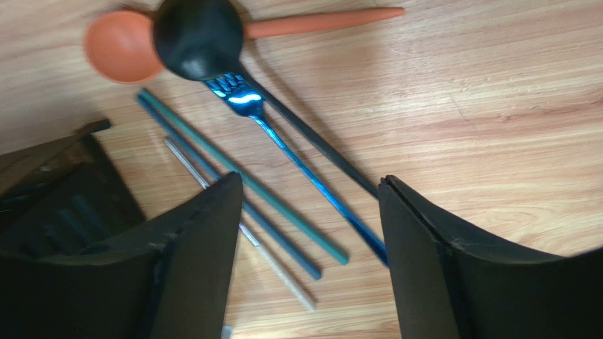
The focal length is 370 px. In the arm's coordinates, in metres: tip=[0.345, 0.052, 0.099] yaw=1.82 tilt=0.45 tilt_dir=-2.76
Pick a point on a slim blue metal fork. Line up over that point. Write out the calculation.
Slim blue metal fork: at (242, 98)
Spot straight below the gripper: (320, 107)
Gap right in the picture ~ -0.048 m
Gap up in the picture ~ 0.008 m
Picture right, in the arm's axes = (cos(yaw), sin(yaw)) = (cos(1.82), sin(1.82)) = (-0.247, 0.969)
Picture up, in the arm's axes = (-sin(yaw), cos(yaw)) = (-0.969, -0.247)
Move = gap right * picture right + gap up * picture up = -0.048 * (-0.247, 0.969) + 0.008 * (-0.969, -0.247) = (0.004, -0.048) m
Goal = tip + move = (0.345, 0.052) + (0.004, -0.048) = (0.349, 0.004) m
Distance to move = sqrt(0.004**2 + (-0.048)**2) = 0.048 m
Lined up before moving (within 0.02 m)? 0.048 >= 0.02, so no
